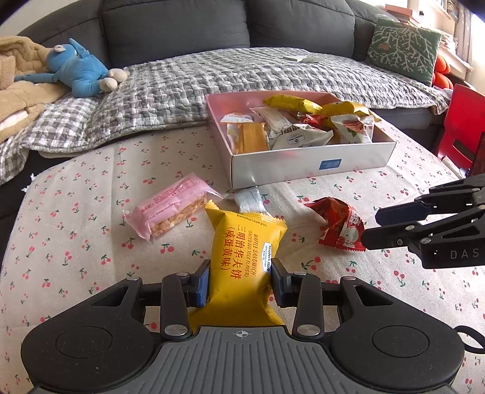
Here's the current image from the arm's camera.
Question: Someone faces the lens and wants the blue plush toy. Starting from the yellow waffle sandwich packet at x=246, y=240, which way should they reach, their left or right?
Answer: Right

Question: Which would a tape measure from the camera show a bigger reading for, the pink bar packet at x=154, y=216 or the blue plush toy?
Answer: The blue plush toy

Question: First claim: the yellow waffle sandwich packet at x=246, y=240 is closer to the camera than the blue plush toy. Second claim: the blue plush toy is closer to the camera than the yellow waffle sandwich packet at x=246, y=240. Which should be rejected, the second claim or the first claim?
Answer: The second claim

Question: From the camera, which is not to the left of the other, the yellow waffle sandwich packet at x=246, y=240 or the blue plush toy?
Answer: The yellow waffle sandwich packet

